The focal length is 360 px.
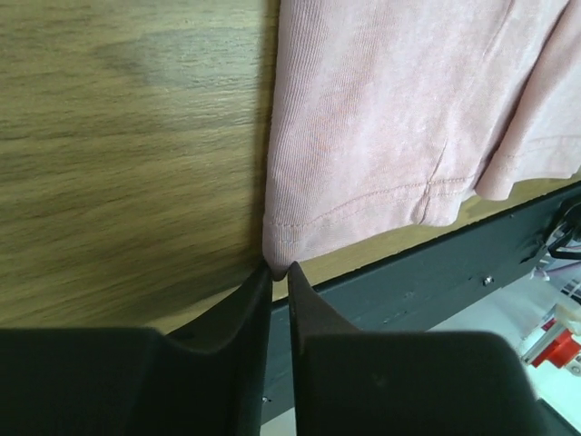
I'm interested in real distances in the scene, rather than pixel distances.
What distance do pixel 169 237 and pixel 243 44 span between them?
0.202ft

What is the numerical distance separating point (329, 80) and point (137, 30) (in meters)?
0.05

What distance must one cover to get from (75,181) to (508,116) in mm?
191

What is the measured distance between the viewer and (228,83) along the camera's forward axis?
0.09 m

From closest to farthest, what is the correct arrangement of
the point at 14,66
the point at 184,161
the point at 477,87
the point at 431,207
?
the point at 14,66 → the point at 184,161 → the point at 477,87 → the point at 431,207

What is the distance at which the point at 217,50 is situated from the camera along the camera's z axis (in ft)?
0.29

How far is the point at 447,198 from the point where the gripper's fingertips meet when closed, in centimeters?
9.2

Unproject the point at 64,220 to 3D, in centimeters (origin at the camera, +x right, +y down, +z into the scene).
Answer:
(-6.0, -0.1, 9.2)

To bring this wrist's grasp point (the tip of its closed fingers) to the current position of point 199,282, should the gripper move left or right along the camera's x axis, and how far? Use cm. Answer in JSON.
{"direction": "left", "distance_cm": 2.9}

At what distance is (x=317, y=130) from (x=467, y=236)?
0.18m

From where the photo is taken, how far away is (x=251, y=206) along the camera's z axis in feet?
0.41

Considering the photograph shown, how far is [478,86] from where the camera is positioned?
0.480 feet

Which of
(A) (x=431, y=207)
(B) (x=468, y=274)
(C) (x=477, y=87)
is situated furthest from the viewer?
(B) (x=468, y=274)

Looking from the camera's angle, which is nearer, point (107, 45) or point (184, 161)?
point (107, 45)

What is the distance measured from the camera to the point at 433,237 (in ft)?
0.74

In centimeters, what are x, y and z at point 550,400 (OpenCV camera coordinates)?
(151.6, 104.5, 206.9)

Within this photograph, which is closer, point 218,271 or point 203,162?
point 203,162

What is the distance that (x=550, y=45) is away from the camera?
15.8 centimetres

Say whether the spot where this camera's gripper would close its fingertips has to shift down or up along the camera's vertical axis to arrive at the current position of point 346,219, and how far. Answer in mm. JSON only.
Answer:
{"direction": "up", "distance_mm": 20}

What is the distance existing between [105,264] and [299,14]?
90 millimetres

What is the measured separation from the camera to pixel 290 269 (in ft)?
0.43

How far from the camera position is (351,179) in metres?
0.14

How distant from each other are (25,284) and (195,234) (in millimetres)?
48

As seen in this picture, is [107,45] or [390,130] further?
[390,130]

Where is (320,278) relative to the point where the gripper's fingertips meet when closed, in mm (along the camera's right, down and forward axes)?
(20, 10, 31)

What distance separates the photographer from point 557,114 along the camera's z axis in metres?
0.20

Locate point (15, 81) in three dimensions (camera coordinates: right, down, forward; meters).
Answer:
(-0.055, -0.028, 0.070)
